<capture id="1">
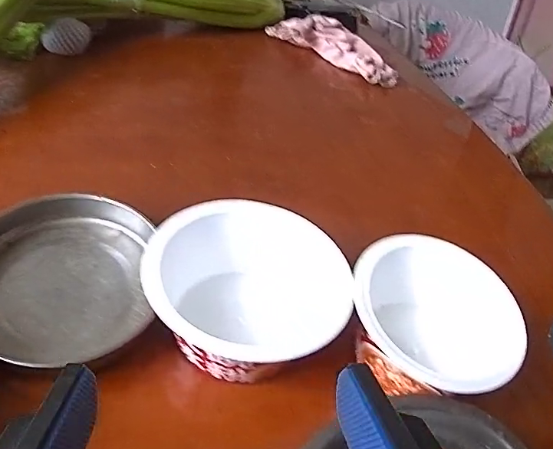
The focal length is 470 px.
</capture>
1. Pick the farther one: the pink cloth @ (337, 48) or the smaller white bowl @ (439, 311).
the pink cloth
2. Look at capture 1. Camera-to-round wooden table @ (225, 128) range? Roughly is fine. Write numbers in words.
four hundred forty-two millimetres
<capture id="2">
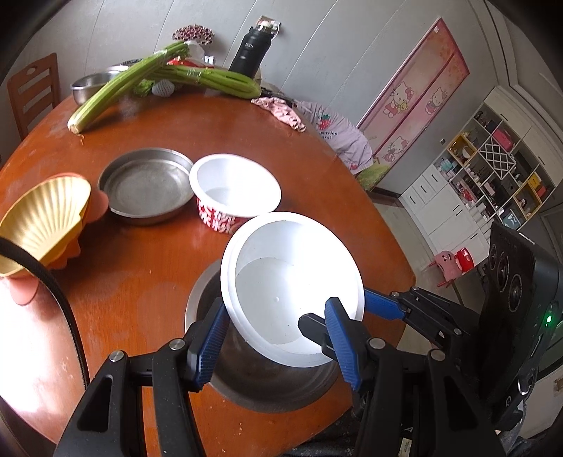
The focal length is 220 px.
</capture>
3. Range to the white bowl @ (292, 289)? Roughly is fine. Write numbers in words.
one hundred eighty-two millimetres
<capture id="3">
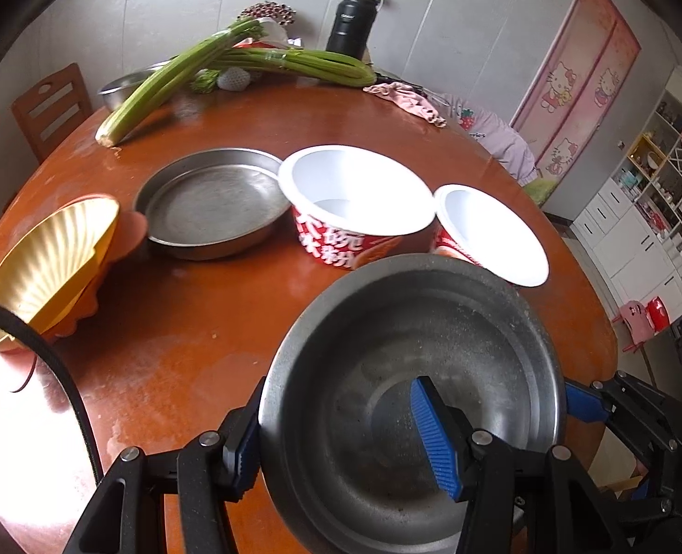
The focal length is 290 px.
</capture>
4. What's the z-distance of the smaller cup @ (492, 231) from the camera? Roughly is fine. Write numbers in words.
two hundred thirty-eight millimetres
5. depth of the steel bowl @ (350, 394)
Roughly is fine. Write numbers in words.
one hundred twenty millimetres
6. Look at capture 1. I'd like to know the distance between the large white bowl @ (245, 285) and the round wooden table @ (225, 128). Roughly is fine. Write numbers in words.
two hundred one millimetres
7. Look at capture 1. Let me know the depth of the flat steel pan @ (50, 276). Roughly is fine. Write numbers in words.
two hundred seventy-two millimetres
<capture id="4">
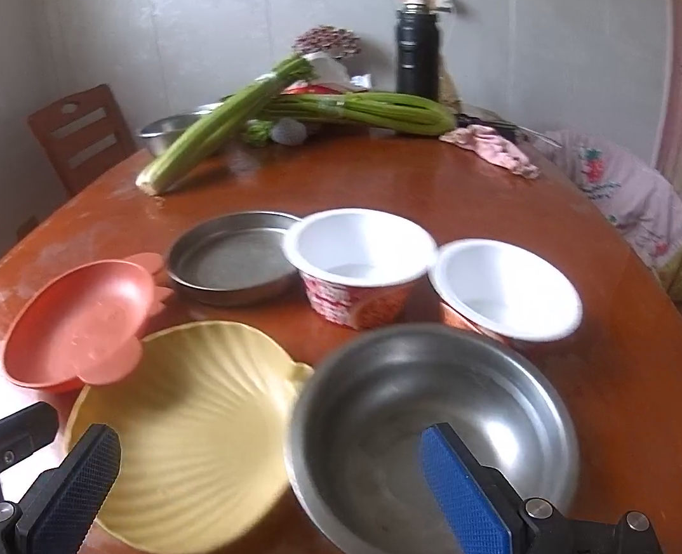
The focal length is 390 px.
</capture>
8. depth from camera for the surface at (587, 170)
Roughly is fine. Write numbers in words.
one thousand ninety-one millimetres
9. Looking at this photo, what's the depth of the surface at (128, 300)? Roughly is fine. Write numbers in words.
two hundred ninety-five millimetres
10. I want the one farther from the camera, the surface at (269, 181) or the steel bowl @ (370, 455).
the surface at (269, 181)
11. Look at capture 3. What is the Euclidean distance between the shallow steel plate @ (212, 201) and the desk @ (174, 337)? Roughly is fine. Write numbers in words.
one hundred twenty-six millimetres
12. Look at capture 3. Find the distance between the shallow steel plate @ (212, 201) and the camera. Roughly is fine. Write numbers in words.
two hundred twenty-three millimetres
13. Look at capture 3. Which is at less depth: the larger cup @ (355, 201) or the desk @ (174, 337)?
the desk
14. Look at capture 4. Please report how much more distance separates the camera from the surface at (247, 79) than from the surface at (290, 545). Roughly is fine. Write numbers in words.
one thousand seventeen millimetres
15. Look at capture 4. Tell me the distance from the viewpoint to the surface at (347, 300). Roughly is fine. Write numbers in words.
two hundred sixty-three millimetres
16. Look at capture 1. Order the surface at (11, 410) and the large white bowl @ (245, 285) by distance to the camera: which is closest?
the surface at (11, 410)
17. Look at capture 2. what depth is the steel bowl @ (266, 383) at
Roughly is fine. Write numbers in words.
one hundred sixty-two millimetres
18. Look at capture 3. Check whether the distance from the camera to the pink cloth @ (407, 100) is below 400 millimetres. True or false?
false
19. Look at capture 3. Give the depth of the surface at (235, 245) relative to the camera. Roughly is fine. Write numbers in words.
one hundred seventy-seven millimetres
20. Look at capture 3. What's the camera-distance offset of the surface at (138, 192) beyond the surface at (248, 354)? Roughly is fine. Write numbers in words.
thirty-four millimetres
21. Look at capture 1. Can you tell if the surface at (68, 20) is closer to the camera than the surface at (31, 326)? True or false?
false
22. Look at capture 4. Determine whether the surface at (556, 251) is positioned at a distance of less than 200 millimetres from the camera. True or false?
false
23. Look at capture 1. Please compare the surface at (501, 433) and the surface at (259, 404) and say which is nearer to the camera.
the surface at (501, 433)
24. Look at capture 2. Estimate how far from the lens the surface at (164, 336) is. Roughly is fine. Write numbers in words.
one hundred sixty millimetres
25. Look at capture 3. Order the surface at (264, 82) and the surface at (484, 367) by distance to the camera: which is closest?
the surface at (484, 367)
